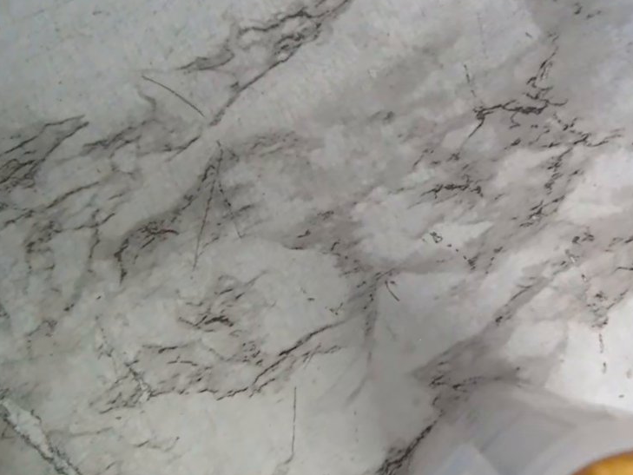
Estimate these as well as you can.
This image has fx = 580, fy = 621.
[request] What's the camera depth reading for pixel (28, 467) (inches)?
[reply] I'd say 8.3 inches.
[request] In this picture, how far from the camera is pixel (219, 207) (inches)?
[reply] Its depth is about 8.5 inches.
[request] How far does pixel (133, 425) lie from the point of view of this shot (inches)?
[reply] Depth: 8.3 inches.
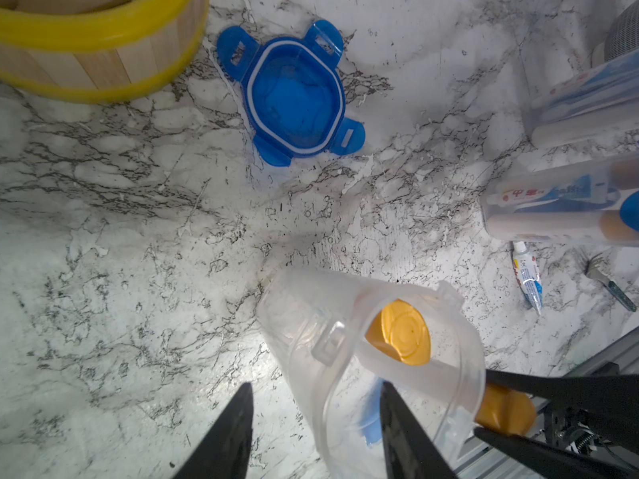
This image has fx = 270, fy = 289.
[request] What's the camera depth reading for pixel (200, 85) (inches)?
[reply] I'd say 7.4 inches.
[request] In this picture, how far from the camera is pixel (476, 171) (inches)?
[reply] Its depth is about 12.3 inches.
[request] How far does pixel (224, 369) lie from the point of view of this shot (inches)?
[reply] Depth: 7.9 inches.
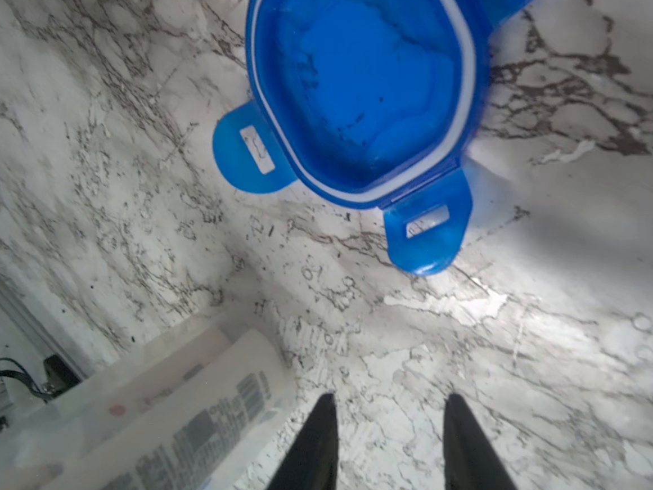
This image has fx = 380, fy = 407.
[request] What's the camera depth reading for pixel (485, 444) (inches)?
[reply] I'd say 3.0 inches.
[request] In this picture, how far from the camera is pixel (611, 0) (inches)?
[reply] Its depth is about 2.8 inches.
[request] How far does pixel (485, 30) lie from the point of view of this shot (inches)?
[reply] Depth: 3.5 inches.
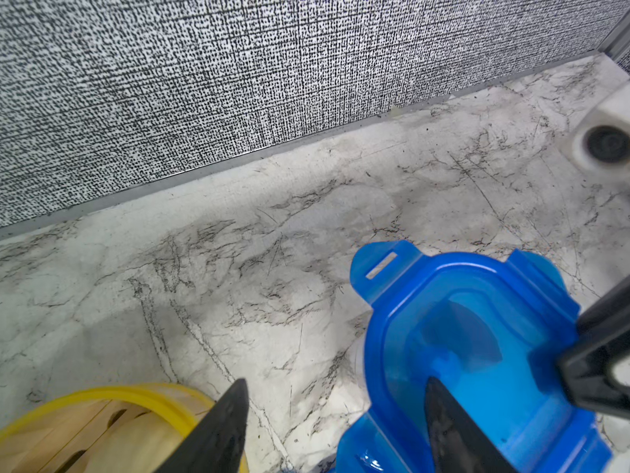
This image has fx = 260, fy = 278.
[request] What's the camera depth reading for pixel (327, 285) (inches)?
[reply] I'd say 10.0 inches.
[request] In this picture, how far from the camera is pixel (35, 422) (inches)?
[reply] Its depth is about 6.5 inches.
[request] How far does pixel (388, 397) lie from the point of view of this shot (inches)?
[reply] Depth: 3.8 inches.
